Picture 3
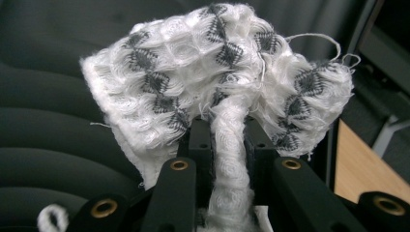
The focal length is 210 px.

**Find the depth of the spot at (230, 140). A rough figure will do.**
~3 in.

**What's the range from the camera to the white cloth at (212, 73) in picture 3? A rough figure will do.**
~4 in.

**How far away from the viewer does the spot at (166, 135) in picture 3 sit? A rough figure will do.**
~4 in.

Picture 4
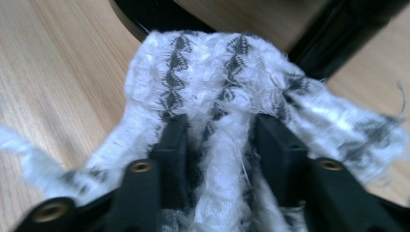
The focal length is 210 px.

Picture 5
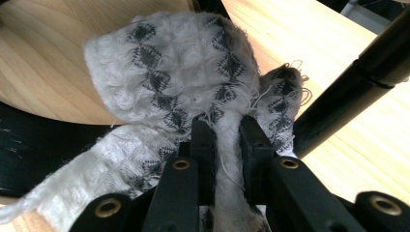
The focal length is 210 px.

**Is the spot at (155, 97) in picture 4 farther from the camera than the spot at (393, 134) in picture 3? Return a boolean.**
False

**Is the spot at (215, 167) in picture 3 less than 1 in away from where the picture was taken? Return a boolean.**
False

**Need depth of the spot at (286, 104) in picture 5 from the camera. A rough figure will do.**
~4 in.

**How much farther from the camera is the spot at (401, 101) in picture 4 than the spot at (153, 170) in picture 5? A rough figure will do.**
3 in.

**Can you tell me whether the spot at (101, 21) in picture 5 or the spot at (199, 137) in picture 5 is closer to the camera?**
The spot at (199, 137) in picture 5.

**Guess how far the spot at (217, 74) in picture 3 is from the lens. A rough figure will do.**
~4 in.

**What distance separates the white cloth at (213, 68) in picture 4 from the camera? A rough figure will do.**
~4 in.

